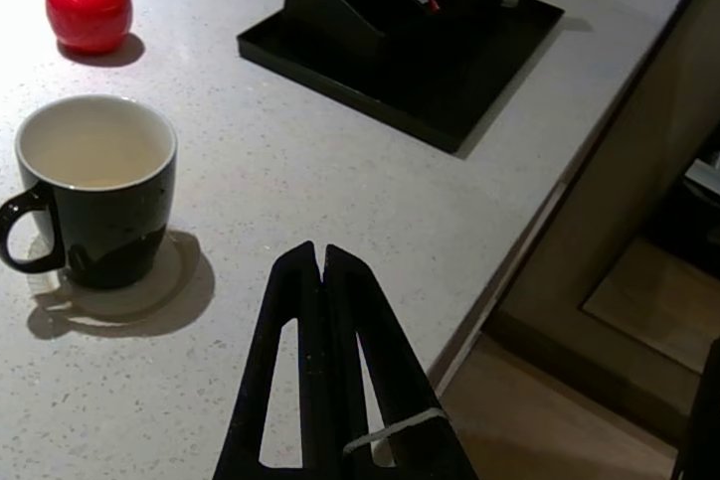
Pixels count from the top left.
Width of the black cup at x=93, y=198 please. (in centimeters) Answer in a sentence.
Side to side, the width of the black cup at x=93, y=198 is about 8.5 cm.
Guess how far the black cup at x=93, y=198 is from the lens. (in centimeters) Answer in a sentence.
From where the picture was taken, the black cup at x=93, y=198 is about 34.8 cm away.
